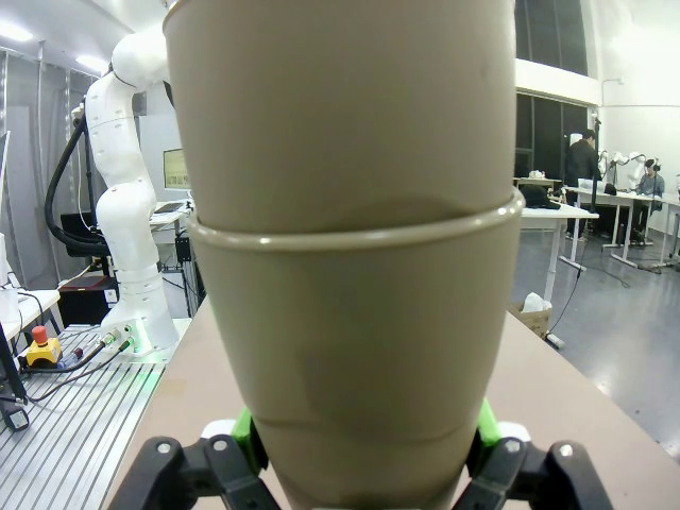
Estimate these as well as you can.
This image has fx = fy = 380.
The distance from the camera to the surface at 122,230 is 0.720 metres.
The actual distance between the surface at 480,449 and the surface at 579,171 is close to 4.745 metres.
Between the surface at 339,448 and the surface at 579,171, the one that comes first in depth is the surface at 339,448.
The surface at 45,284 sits 3.343 metres from the camera.
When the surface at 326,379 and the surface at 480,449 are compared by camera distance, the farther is the surface at 480,449.
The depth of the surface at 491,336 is 0.075 metres.
